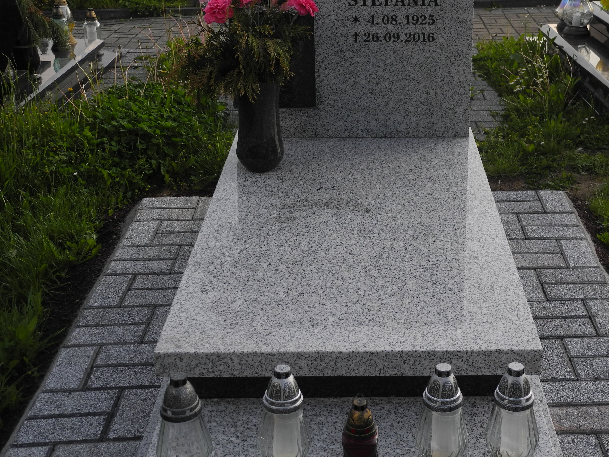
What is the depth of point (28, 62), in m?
5.425
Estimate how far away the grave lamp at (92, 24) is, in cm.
633.9
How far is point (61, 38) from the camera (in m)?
6.022
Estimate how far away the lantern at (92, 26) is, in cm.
633.9
